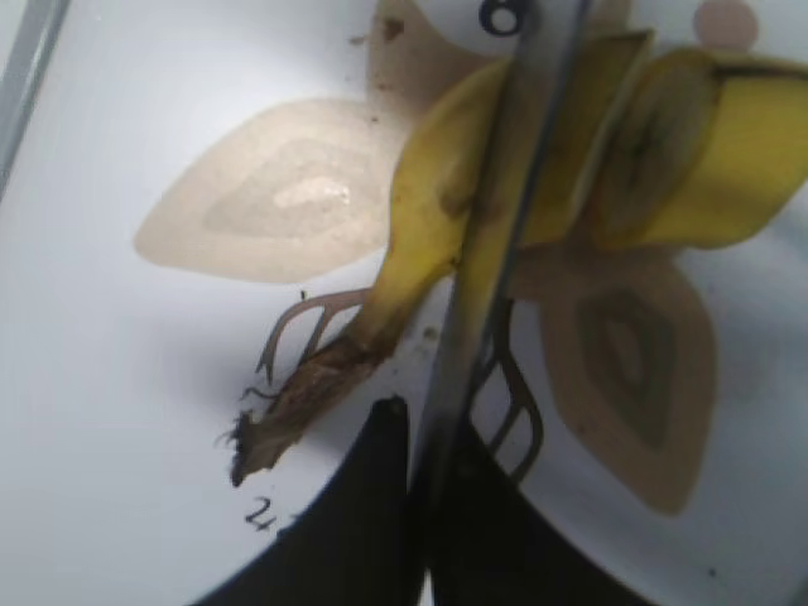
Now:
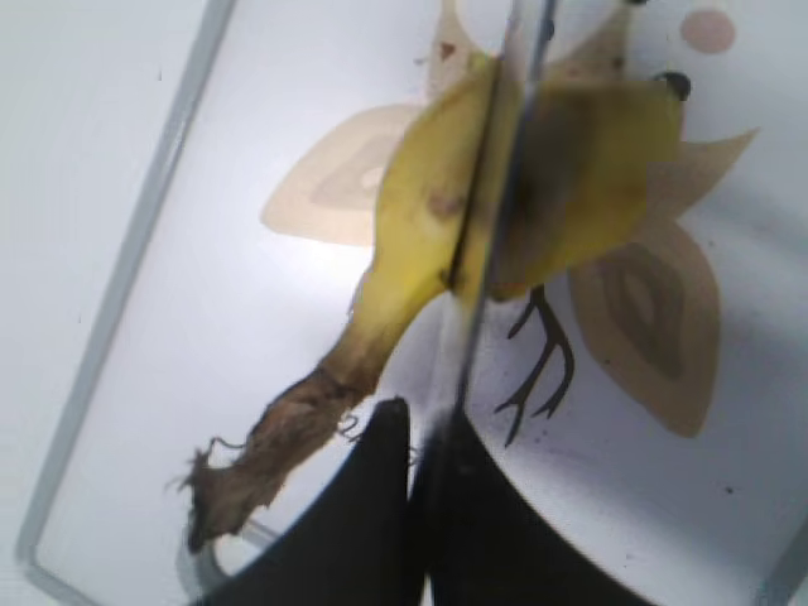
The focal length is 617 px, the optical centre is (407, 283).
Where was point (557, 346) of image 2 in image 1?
[523, 410]
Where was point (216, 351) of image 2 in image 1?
[78, 417]
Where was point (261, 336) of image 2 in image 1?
[141, 398]
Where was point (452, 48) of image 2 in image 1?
[400, 27]
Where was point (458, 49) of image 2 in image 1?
[407, 29]
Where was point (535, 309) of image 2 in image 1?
[499, 366]
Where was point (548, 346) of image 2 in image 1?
[513, 409]
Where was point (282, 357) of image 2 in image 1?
[170, 425]
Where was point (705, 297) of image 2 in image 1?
[699, 353]
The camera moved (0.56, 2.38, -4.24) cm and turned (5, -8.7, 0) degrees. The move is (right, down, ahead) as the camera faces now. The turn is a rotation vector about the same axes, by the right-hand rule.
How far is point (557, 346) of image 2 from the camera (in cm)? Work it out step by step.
Match in image 1: (523, 410)
Lens distortion: small
Corrected for the turn = (523, 410) rotated by (-5, 8.7, 0) degrees = (628, 474)
Parallax in y = 474 − 346 = 128 px
Pixels from centre = 474 − 283 = 191 px
Depth = (focal length × move down − pixels from centre × move ahead) / parallax = (617 × 2.38 − 191 × (-4.24)) / 128 = (1468.46 − (-809.84)) / 128 = 2278.3 / 128 = 17.8 cm
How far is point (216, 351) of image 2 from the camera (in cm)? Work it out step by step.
Match in image 1: (78, 417)
Lens distortion: small
Corrected for the turn = (78, 417) rotated by (-5, 8.7, 0) degrees = (184, 464)
Parallax in y = 464 − 351 = 113 px
Pixels from centre = 464 − 283 = 181 px
Depth = (focal length × move down − pixels from centre × move ahead) / parallax = (617 × 2.38 − 181 × (-4.24)) / 113 = (1468.46 − (-767.44)) / 113 = 2235.9 / 113 = 19.8 cm
